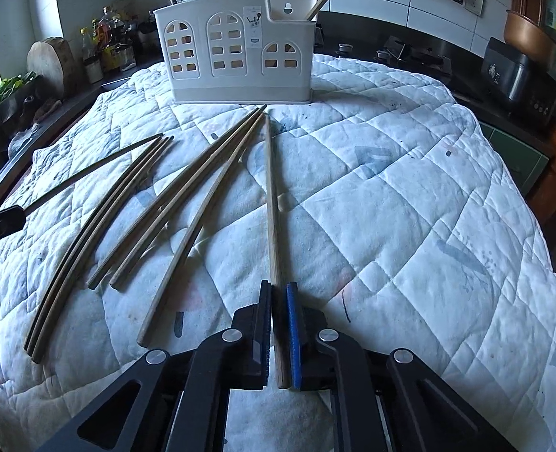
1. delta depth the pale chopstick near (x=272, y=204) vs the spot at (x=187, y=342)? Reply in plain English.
With the spot at (x=187, y=342) set to zero depth, the pale chopstick near (x=272, y=204) sits at 5.4 centimeters.
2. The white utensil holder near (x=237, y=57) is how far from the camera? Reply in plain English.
In camera coordinates, the white utensil holder near (x=237, y=57) has a depth of 22.7 centimeters.
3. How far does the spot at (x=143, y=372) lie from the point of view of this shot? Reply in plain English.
Measured from the camera, the spot at (x=143, y=372) is 5.6 centimeters away.
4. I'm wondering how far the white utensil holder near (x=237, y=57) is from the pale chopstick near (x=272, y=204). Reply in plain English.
In the real scene, the pale chopstick near (x=272, y=204) and the white utensil holder near (x=237, y=57) are separated by 19.1 centimeters, point to point.
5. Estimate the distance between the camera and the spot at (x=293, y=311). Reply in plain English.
The camera sees the spot at (x=293, y=311) at a depth of 9.7 centimeters.
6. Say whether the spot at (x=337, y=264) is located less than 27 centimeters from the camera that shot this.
yes
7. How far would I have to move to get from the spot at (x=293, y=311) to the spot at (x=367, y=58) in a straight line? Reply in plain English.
The estimated distance from the spot at (x=367, y=58) to the spot at (x=293, y=311) is 72.8 centimeters.
